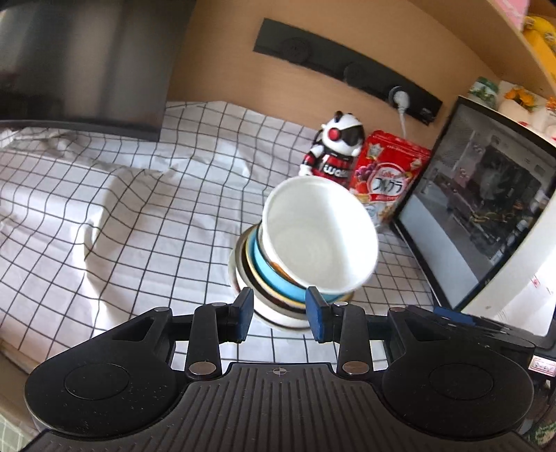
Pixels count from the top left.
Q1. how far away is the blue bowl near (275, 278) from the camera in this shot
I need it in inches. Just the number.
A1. 11.3

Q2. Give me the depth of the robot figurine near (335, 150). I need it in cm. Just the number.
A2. 52.2

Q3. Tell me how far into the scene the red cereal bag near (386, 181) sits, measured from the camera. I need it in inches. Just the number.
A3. 22.8

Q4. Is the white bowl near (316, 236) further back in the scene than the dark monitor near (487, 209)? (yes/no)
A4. No.

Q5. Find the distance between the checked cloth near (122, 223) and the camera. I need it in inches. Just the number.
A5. 15.2

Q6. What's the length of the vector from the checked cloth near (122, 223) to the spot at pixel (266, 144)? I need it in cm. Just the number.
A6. 38.4

